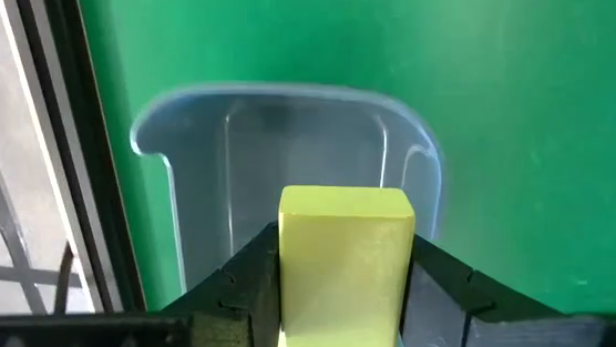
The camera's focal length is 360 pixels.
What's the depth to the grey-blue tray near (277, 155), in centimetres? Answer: Close to 17.8 centimetres.
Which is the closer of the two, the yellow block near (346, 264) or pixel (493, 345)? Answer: That would be pixel (493, 345).
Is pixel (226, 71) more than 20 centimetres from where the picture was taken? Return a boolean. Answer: False
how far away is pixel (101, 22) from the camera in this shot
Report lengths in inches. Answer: Roughly 6.7 inches.
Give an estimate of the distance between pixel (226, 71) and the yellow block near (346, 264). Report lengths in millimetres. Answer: Straight line: 122 millimetres.
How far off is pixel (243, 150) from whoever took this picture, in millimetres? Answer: That's 179 millimetres.
